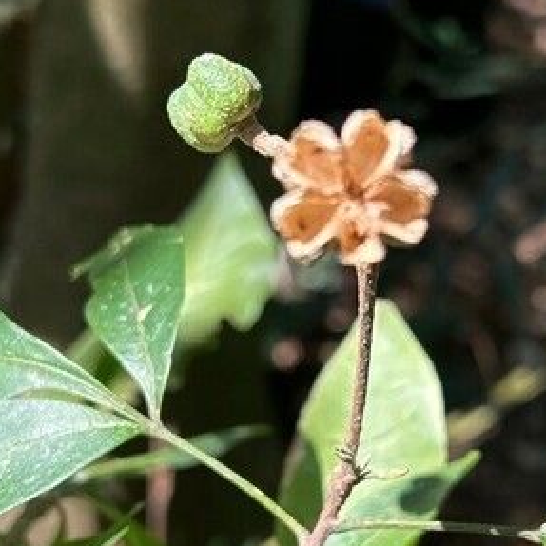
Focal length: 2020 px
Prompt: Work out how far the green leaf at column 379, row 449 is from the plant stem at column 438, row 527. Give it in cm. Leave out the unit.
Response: 7.5

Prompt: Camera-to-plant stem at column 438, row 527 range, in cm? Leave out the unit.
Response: 30.3

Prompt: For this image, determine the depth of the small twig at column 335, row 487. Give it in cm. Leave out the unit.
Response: 29.9

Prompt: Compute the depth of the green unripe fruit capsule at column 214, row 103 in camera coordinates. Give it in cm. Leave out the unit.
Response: 28.7

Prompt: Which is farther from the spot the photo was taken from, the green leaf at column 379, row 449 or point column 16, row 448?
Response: green leaf at column 379, row 449

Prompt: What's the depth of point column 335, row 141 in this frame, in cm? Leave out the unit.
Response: 27.9

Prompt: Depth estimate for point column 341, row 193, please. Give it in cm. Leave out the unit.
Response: 28.0

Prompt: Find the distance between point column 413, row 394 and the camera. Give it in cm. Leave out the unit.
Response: 38.1

